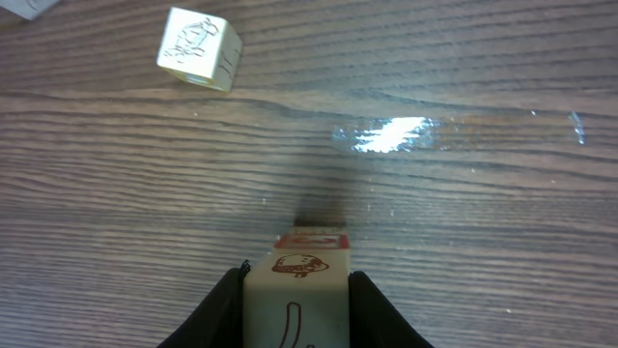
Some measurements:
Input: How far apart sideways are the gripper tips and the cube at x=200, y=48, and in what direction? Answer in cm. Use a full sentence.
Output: The side offset from the fingertips to the cube at x=200, y=48 works out to 5.3 centimetres left.
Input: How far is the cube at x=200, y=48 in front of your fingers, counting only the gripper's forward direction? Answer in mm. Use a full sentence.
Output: Depth-wise, along the approach, the cube at x=200, y=48 lies in front of the fingers by 94 millimetres.
